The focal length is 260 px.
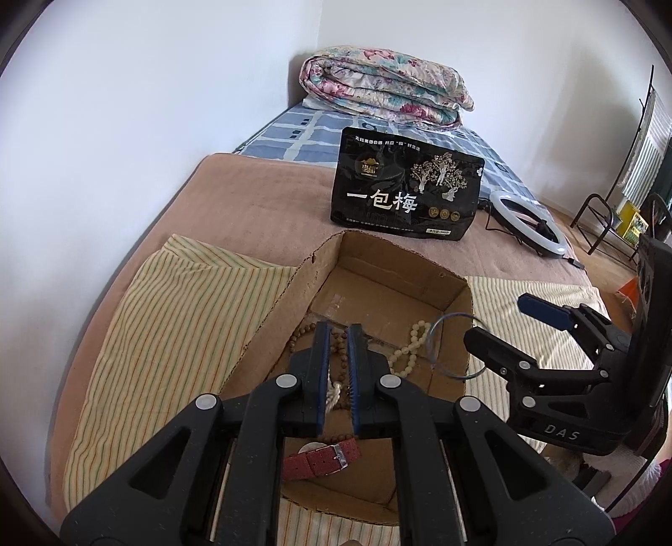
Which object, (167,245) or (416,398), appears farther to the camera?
(167,245)

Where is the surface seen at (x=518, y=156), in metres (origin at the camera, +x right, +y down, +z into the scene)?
(1.270, -0.757, 1.365)

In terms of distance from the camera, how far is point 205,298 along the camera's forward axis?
0.875ft

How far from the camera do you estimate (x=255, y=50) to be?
0.50m

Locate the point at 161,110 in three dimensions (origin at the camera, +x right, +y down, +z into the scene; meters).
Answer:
(-0.281, -0.249, 0.289)

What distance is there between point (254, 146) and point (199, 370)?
587 mm

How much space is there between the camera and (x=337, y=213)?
39.2 centimetres

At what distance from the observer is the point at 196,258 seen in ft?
0.99

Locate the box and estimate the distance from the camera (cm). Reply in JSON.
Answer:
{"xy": [273, 332], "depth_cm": 21.6}

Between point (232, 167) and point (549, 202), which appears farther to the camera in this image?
point (549, 202)

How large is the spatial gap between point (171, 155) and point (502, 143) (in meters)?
1.81

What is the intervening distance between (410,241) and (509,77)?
1566 millimetres

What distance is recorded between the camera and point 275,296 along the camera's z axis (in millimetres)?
287

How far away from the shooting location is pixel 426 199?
37.7 cm

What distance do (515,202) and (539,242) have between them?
20.6 centimetres

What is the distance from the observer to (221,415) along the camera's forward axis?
0.207ft

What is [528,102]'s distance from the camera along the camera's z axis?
1.07 meters

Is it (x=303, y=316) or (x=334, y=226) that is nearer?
(x=303, y=316)
